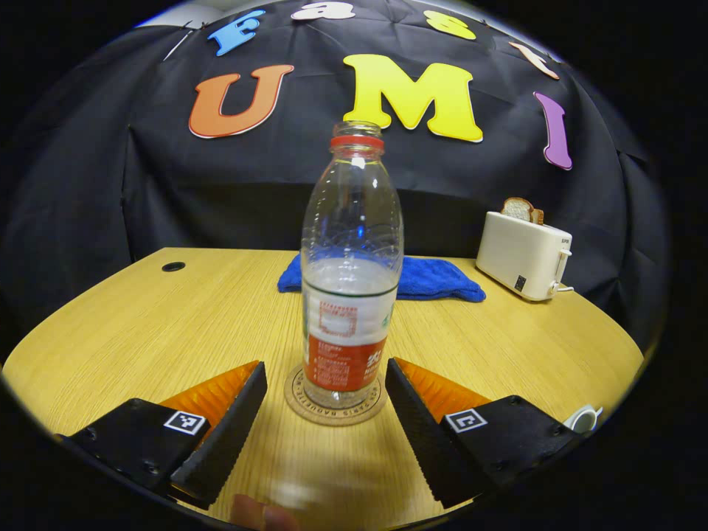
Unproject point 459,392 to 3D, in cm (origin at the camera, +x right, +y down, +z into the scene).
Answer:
(5.8, 7.5, 9.9)

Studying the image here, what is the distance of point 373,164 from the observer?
0.113m

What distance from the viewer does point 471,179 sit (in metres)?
0.469

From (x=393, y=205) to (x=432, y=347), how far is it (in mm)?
200

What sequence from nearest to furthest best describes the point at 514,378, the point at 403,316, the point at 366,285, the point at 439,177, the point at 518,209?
the point at 366,285
the point at 514,378
the point at 403,316
the point at 518,209
the point at 439,177

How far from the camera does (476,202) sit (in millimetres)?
489

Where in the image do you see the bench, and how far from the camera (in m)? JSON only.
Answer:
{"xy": [154, 324], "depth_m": 0.212}

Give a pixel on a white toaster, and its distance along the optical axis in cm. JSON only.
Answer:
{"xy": [523, 254], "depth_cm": 36.0}

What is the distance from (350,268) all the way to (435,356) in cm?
18.0

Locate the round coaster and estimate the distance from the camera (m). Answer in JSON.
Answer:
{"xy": [336, 417], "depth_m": 0.143}

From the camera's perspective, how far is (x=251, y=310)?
28.5 centimetres

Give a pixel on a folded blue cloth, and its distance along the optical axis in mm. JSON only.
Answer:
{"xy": [442, 279], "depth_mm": 386}

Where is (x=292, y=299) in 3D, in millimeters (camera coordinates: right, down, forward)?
(-89, 55, 330)

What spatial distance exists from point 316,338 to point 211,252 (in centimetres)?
50.2

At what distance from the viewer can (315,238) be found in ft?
0.390

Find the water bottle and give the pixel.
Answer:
[351,265]

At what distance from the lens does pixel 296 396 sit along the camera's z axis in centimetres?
15.9

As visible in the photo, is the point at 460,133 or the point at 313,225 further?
the point at 460,133

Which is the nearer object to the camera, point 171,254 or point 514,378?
point 514,378

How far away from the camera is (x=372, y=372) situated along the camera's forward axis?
145mm

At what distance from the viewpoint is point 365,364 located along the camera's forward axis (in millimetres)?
134

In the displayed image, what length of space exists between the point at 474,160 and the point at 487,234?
20.1cm
